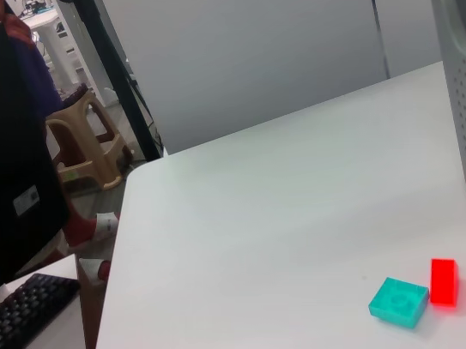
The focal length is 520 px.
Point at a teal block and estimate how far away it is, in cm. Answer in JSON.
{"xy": [399, 303], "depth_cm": 36.2}
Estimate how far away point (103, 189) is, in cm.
247.1
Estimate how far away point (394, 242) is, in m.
0.43
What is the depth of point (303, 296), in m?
0.41
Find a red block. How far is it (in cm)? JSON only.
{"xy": [443, 267], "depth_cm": 36.7}
